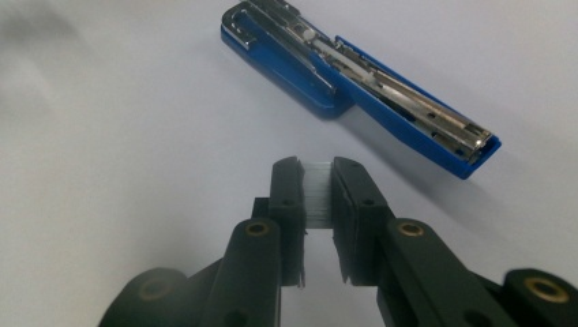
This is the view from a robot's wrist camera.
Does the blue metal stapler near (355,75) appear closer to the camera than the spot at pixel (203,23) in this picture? Yep.
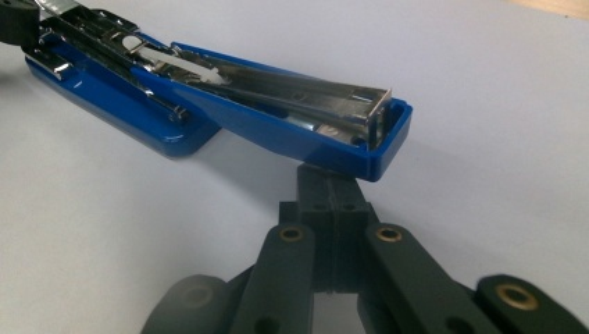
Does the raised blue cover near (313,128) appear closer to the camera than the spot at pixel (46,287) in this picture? Yep.
